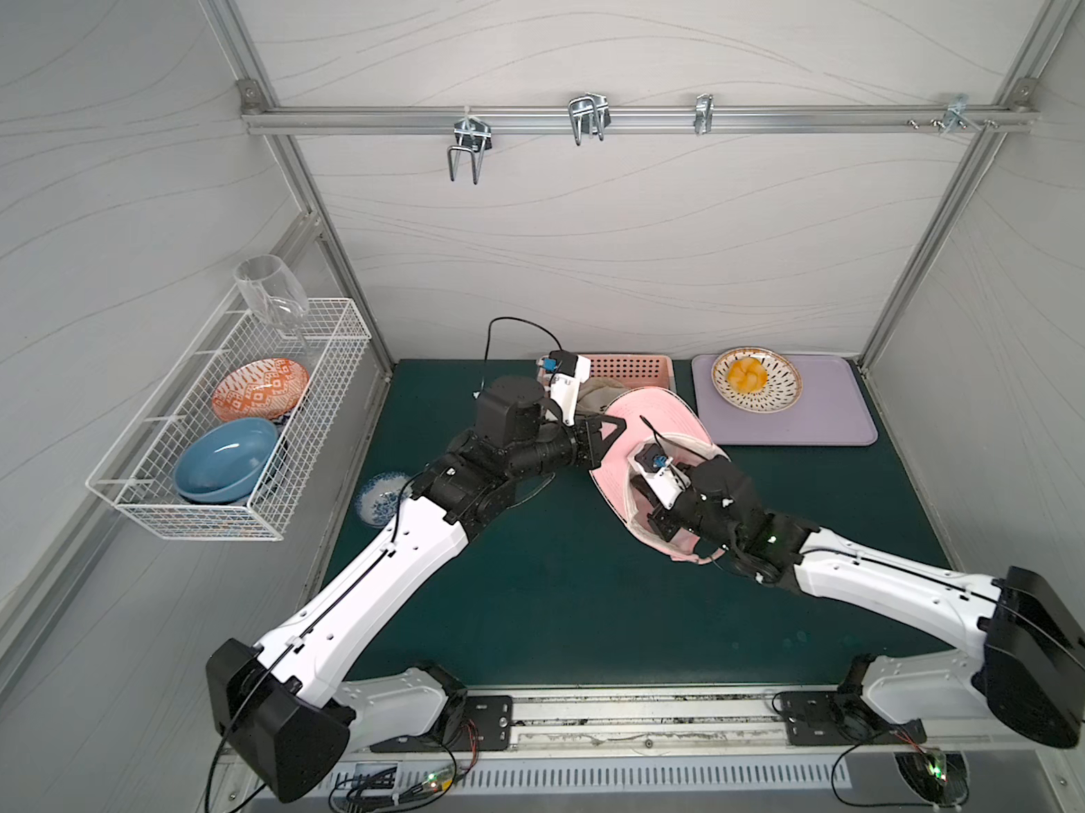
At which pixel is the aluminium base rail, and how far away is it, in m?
(561, 725), 0.760 m
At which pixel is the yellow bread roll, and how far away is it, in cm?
(747, 374), 116.7 cm
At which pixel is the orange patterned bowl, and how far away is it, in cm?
(280, 382), 73.2 cm
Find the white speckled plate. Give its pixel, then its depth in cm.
(782, 391), 116.4 cm
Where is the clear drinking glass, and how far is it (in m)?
(288, 305), 0.698 m
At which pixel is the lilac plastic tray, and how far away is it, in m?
(832, 407), 1.135 m
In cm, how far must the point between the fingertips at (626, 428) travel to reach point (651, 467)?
7.1
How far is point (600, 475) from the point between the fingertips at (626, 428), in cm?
7.6
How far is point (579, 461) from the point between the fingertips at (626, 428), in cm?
10.1
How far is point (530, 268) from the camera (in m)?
1.07
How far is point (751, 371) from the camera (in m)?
1.17
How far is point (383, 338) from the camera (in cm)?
119.7
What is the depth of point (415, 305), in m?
1.14
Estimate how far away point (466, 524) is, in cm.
48.9
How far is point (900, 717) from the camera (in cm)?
61.3
